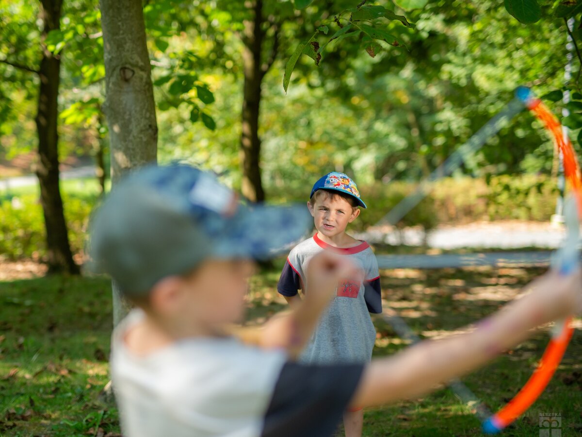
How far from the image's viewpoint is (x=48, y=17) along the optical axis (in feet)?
26.6

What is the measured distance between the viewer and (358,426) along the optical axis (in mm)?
3160

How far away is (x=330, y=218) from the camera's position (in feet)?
10.5

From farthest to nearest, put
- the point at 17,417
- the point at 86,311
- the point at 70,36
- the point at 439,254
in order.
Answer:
the point at 439,254 → the point at 86,311 → the point at 70,36 → the point at 17,417

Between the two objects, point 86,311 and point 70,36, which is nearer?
point 70,36

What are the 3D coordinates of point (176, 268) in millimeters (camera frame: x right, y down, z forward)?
(-246, 106, 1198)

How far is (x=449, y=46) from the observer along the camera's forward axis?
9.33 meters

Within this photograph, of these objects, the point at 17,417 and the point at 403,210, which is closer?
the point at 17,417

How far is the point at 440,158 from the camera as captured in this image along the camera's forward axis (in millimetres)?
8664

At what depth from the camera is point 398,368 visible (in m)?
1.27

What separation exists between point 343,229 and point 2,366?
12.5 feet

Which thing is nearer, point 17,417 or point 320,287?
point 320,287

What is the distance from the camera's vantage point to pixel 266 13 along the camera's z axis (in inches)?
331

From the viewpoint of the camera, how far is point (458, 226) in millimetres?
18094

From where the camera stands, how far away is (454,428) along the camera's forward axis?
3875 millimetres

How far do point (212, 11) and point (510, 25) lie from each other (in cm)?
410

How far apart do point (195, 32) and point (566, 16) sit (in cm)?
998

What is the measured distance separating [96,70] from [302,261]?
3261 millimetres

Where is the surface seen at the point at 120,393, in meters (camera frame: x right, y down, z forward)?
(-0.41, 0.43, 1.36)

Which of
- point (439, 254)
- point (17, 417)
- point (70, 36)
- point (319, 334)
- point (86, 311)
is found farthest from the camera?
point (439, 254)

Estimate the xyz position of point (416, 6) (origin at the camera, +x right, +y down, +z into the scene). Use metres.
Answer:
(0.58, -0.98, 2.60)

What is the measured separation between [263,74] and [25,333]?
549cm

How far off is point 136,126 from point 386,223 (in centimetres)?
976
